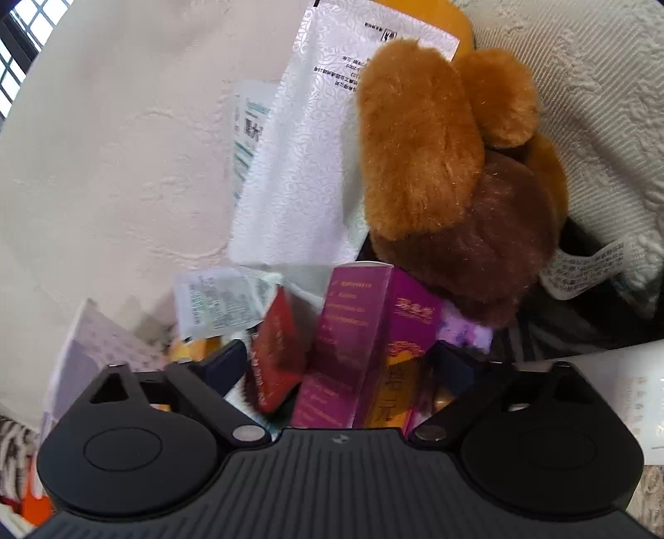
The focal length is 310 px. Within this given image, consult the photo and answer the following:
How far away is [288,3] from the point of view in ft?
0.765

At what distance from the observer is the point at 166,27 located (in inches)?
8.05

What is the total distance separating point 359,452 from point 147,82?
0.351m

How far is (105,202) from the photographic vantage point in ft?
0.934

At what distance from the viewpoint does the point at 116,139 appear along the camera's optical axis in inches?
9.98

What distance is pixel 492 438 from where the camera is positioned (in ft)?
0.166

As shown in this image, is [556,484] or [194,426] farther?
[194,426]

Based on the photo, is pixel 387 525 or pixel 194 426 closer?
pixel 387 525

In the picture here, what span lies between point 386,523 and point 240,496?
2.4 cm

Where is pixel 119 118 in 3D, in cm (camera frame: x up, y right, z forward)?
(15.9, -23.2, 24.3)

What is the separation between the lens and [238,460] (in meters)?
0.048

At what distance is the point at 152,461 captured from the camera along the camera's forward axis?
4.3 centimetres

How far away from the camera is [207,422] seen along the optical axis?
6.0cm

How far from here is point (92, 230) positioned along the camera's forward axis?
0.292 m

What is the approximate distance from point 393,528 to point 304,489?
0.016 meters

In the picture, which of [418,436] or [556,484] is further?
[418,436]

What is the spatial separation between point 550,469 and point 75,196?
0.431 meters

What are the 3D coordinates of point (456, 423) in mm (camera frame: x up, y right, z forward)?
(-34, 25, 58)

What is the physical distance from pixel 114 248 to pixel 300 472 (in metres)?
0.389

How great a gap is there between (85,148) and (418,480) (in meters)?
0.393

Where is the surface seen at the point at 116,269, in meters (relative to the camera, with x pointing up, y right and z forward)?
(-0.002, -0.287, 0.331)
